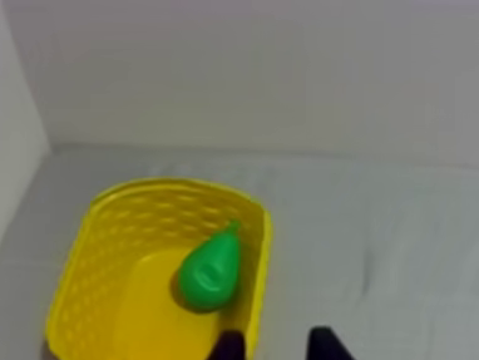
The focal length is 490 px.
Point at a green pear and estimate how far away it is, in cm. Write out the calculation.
Location: (210, 270)
Endpoints: (208, 238), (208, 311)
Size in pixels = 311 - 238 = 73 px
Real size ~ 8.0 cm
Depth = focal length * real size / size in pixels = 490 * 8.0 / 73 = 53.7 cm
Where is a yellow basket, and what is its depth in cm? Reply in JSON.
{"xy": [100, 280], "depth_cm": 51.1}
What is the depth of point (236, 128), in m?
0.67
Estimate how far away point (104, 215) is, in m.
0.50
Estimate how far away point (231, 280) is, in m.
0.53
